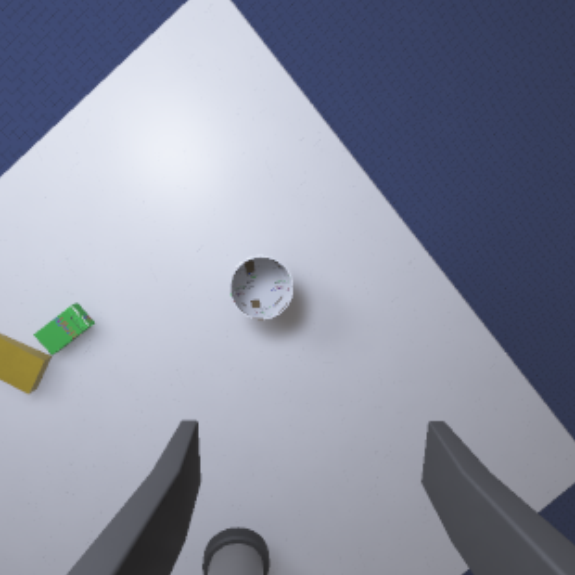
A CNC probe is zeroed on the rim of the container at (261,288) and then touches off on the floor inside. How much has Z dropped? 6 centimeters
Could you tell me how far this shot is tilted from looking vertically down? 9 deg
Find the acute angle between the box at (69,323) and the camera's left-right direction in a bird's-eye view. 37 deg
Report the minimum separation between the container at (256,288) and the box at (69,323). 17 centimeters
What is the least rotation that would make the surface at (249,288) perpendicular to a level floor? 89 deg
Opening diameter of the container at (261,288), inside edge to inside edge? 7 centimeters
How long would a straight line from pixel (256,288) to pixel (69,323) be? 22 centimeters
